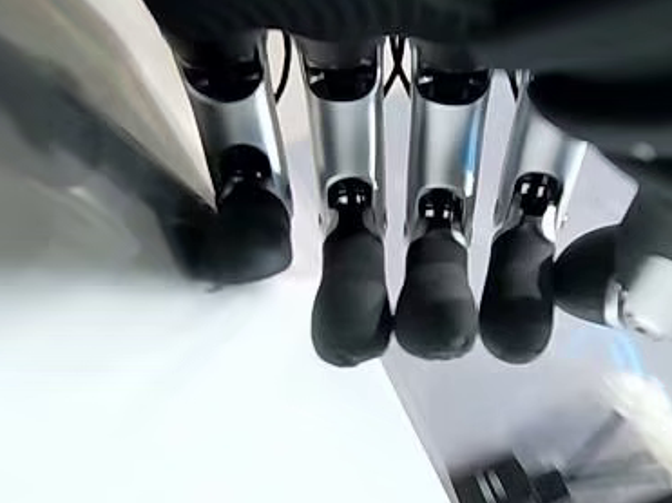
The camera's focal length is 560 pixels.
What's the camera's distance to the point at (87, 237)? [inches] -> 3.9
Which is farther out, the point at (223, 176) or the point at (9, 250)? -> point at (223, 176)
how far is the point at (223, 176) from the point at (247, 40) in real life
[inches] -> 1.4
